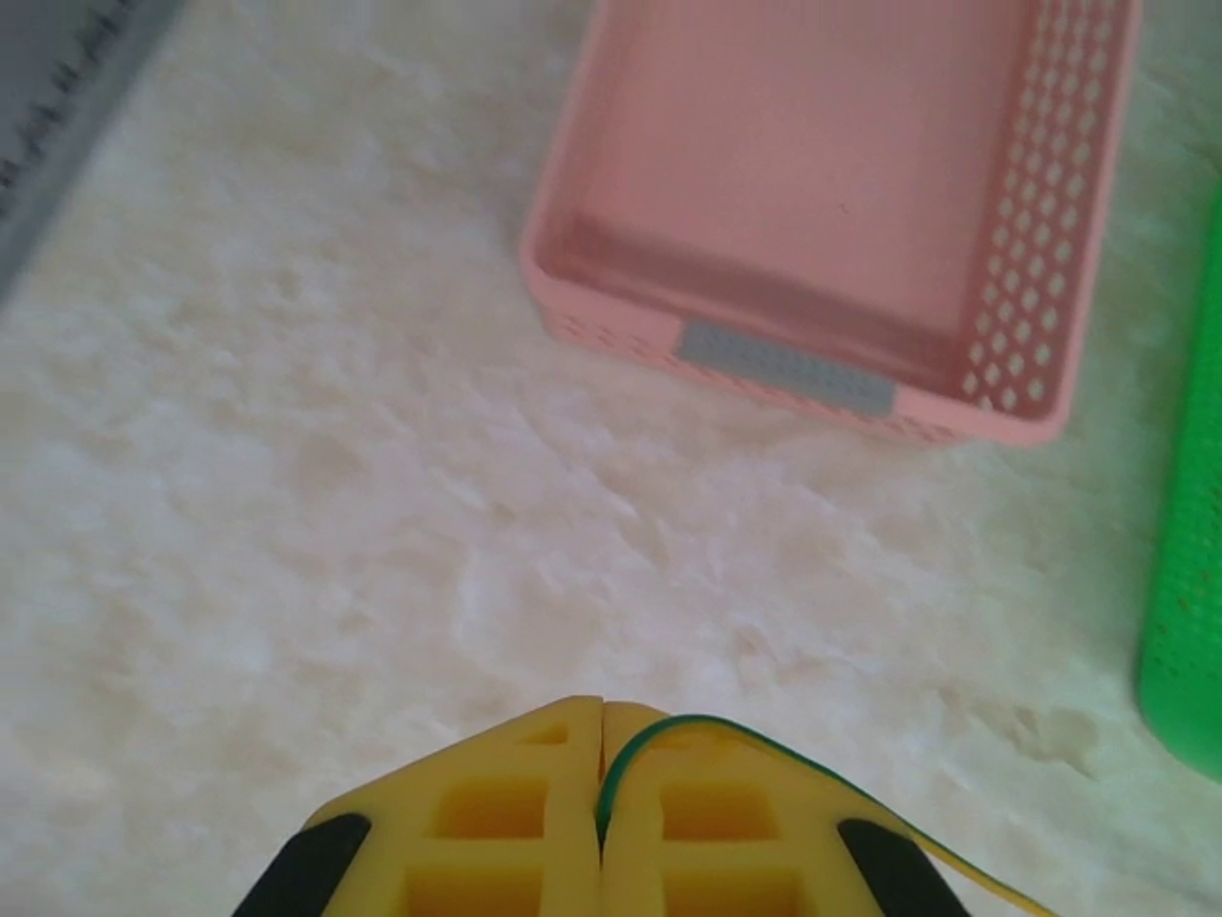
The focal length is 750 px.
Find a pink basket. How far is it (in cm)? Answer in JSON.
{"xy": [812, 205], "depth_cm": 36.4}
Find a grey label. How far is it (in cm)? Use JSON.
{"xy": [739, 354], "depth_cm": 26.8}
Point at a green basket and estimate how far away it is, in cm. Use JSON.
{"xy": [1180, 640], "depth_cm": 31.2}
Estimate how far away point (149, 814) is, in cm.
30.5
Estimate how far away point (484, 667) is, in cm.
32.4
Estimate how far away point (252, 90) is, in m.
0.360
